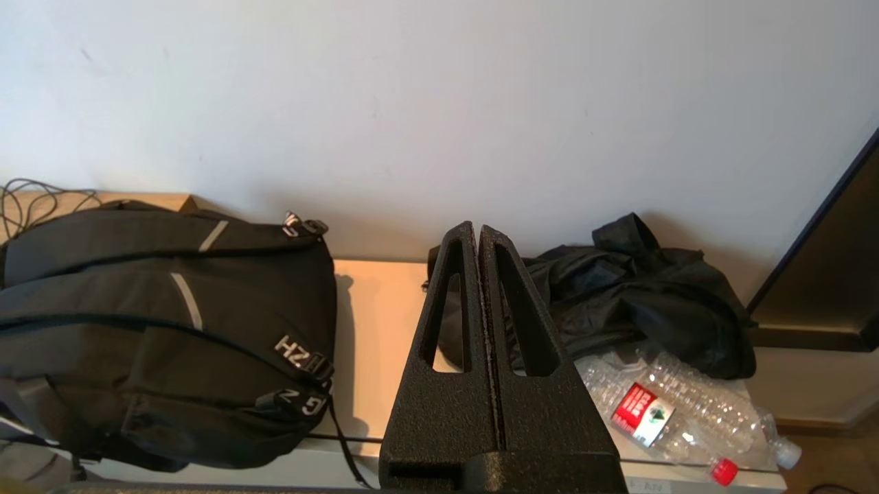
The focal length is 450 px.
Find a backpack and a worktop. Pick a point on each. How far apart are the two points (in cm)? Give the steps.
Backpack: pixel (157, 322), depth ~ 46.3 cm
Worktop: pixel (374, 309), depth ~ 75.0 cm
Difference in the image plane ~ 18.7 cm
Depth difference = 75.0 - 46.3 = 28.7 cm
Distance = sqrt(difference in the image plane**2 + depth difference**2) = sqrt(18.7**2 + 28.7**2) = 34.3 cm
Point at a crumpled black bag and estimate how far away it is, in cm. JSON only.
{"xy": [638, 302], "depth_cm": 58.7}
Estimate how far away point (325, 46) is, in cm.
55.2
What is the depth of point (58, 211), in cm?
73.9
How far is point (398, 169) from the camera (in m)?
0.68
